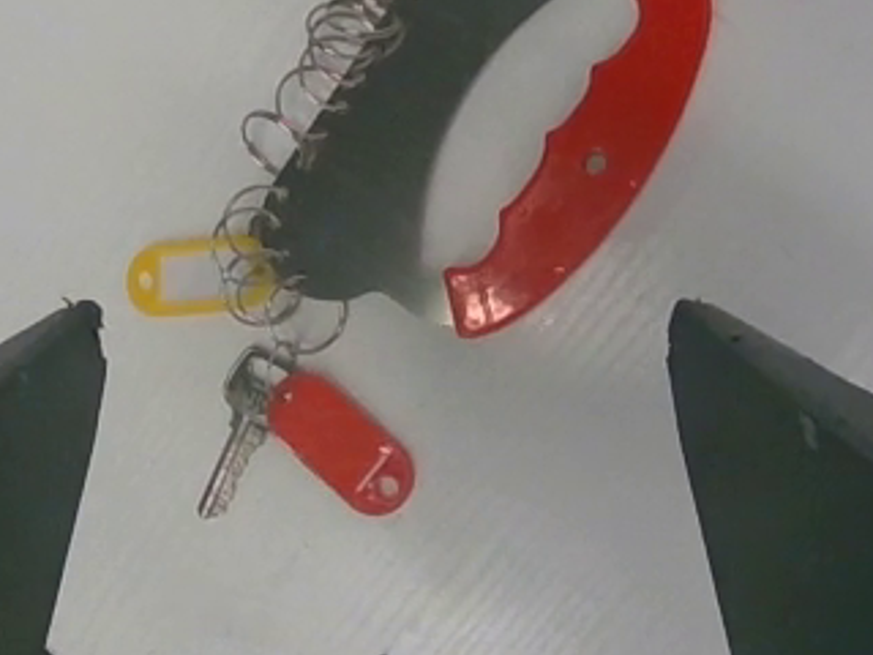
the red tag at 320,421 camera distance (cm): 30.3
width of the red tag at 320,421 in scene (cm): 2.3
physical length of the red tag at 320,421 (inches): 1.9
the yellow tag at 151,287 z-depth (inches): 12.7
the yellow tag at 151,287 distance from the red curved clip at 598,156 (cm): 13.9
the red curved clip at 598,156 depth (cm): 29.3
